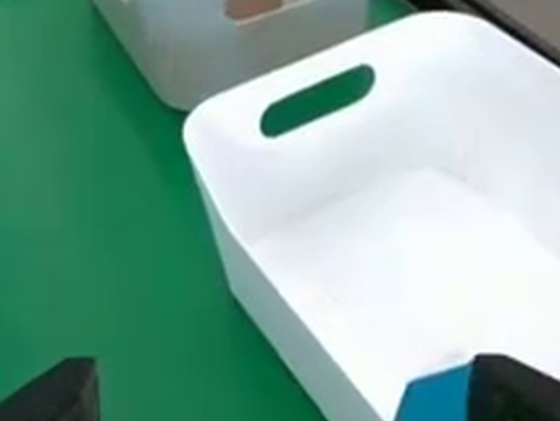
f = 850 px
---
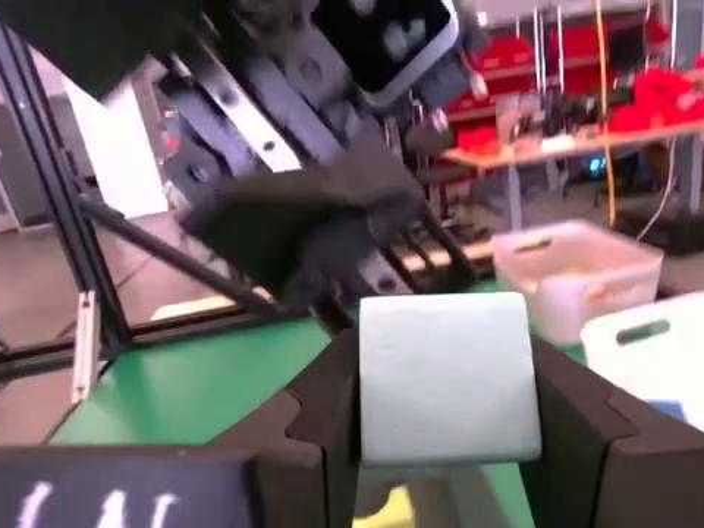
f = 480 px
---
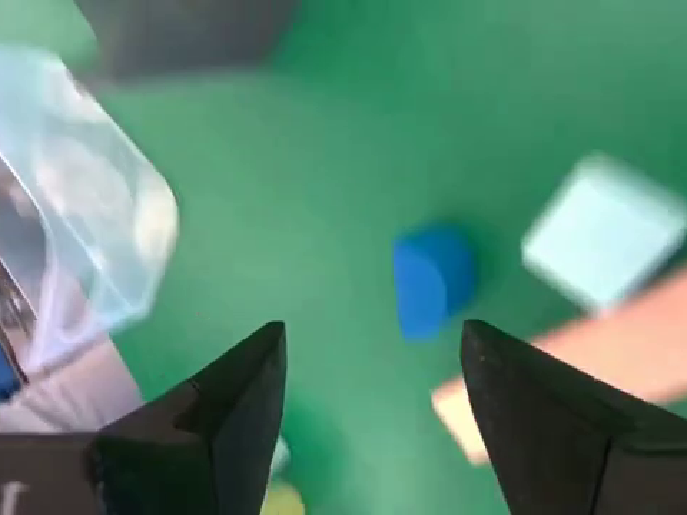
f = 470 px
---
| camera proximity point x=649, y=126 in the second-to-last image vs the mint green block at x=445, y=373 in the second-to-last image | mint green block at x=445, y=373 in the second-to-last image |
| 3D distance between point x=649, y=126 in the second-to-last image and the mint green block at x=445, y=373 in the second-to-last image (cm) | 279 |
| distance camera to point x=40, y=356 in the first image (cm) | 34 |
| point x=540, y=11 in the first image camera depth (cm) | 200 |
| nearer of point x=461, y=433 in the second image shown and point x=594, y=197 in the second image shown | point x=461, y=433 in the second image shown |
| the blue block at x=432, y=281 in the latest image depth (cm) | 17 |
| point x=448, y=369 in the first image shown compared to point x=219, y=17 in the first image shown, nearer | point x=448, y=369 in the first image shown |
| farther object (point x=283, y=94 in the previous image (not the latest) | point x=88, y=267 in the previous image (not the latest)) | point x=88, y=267 in the previous image (not the latest) |
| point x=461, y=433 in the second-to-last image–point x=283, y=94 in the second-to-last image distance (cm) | 13 |
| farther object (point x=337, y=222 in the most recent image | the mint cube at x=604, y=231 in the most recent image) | point x=337, y=222 in the most recent image |
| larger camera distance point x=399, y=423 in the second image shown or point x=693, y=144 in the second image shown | point x=693, y=144 in the second image shown |
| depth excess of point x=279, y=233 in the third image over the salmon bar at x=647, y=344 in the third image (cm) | 11 |
